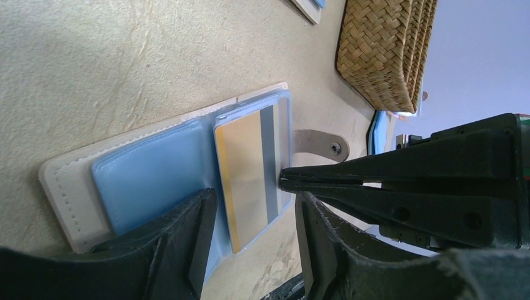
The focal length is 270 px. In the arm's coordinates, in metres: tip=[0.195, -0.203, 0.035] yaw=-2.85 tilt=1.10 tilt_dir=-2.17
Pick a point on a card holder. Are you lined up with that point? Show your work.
Card holder: pixel (69, 181)
Where the gripper would land, going straight down: (230, 189)
Offset right in the picture ≈ -0.075 m
Offset up in the picture ≈ 0.026 m
Picture right, in the arm's axes = (cos(yaw), sin(yaw)) = (cos(-2.85), sin(-2.85)) = (-0.958, -0.287)
Picture up, in the arm's axes = (-sin(yaw), cos(yaw)) = (0.287, -0.958)
Move = offset right * picture right + offset up * picture up = -0.075 * (-0.958, -0.287) + 0.026 * (0.287, -0.958) = (0.079, -0.003) m
Target = tip + move = (0.195, -0.203) + (0.079, -0.003) = (0.274, -0.206) m
Distance to move = sqrt(0.079^2 + (-0.003)^2) = 0.079 m
Lined up (within 0.02 m)? 0.079 >= 0.02, so no
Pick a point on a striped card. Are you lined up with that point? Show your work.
Striped card: pixel (247, 175)
Where the gripper would land, going straight down: (230, 189)
Offset right in the picture ≈ 0.013 m
Offset up in the picture ≈ 0.005 m
Picture right, in the arm's axes = (cos(yaw), sin(yaw)) = (cos(-2.85), sin(-2.85)) = (-0.958, -0.287)
Picture up, in the arm's axes = (-sin(yaw), cos(yaw)) = (0.287, -0.958)
Move = offset right * picture right + offset up * picture up = 0.013 * (-0.958, -0.287) + 0.005 * (0.287, -0.958) = (-0.011, -0.009) m
Target = tip + move = (0.195, -0.203) + (-0.011, -0.009) = (0.184, -0.212) m
Distance to move = sqrt((-0.011)^2 + (-0.009)^2) = 0.014 m
Lined up (within 0.02 m)? 0.014 < 0.02, so yes
